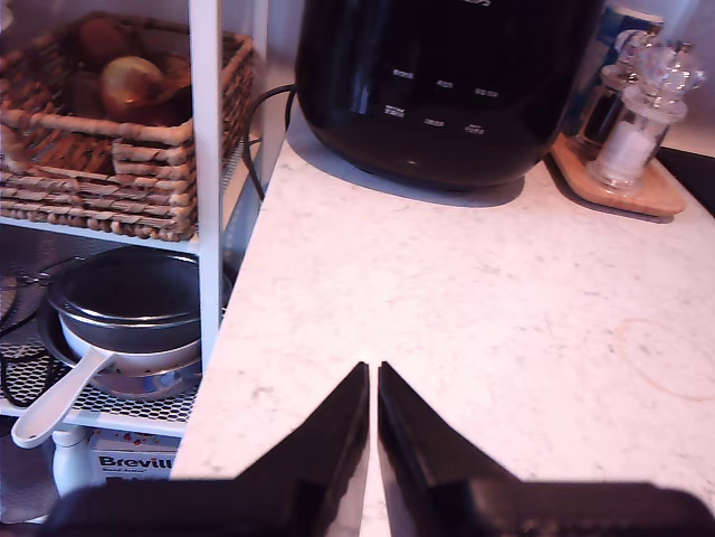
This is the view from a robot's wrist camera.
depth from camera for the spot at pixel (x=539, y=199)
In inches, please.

19.1

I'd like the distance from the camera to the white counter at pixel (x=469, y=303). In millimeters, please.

340

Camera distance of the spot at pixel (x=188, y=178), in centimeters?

43.0

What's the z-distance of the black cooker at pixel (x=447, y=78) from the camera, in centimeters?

36.4

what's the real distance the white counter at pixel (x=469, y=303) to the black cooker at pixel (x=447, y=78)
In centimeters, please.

16.1

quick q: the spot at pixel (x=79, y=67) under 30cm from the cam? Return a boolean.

False

